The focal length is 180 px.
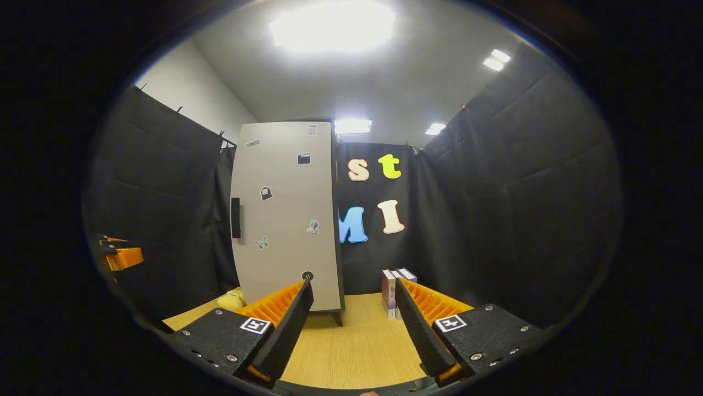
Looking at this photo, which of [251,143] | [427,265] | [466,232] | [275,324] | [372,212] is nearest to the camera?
[275,324]

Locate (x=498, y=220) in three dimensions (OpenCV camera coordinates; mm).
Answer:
(703, 99, 617)

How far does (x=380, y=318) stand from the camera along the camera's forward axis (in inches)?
24.83

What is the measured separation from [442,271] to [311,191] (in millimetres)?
1019

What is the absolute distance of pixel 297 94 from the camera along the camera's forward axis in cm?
208.4

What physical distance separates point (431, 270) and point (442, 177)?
73.0 centimetres

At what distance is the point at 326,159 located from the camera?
60.1 centimetres

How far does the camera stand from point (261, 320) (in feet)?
0.224

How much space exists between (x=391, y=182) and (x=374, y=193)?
0.595 ft

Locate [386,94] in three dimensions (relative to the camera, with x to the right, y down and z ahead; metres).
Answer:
(0.515, -1.794, 2.107)

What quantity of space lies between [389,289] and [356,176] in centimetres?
102.8

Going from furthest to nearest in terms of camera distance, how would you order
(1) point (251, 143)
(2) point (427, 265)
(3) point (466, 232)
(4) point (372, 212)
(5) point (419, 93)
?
(5) point (419, 93)
(4) point (372, 212)
(2) point (427, 265)
(3) point (466, 232)
(1) point (251, 143)

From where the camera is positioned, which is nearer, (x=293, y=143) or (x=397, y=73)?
(x=293, y=143)

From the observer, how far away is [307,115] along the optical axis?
2.673 meters

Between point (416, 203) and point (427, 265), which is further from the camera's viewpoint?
point (416, 203)

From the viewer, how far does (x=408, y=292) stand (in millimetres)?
115

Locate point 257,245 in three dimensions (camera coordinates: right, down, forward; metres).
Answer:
(-0.308, 0.162, 0.502)

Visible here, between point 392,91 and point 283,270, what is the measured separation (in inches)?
105.41

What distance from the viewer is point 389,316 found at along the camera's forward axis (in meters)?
0.610

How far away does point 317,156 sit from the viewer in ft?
1.944

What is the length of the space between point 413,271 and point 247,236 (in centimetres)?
114.1

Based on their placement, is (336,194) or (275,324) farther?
(336,194)

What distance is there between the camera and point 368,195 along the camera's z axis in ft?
4.479
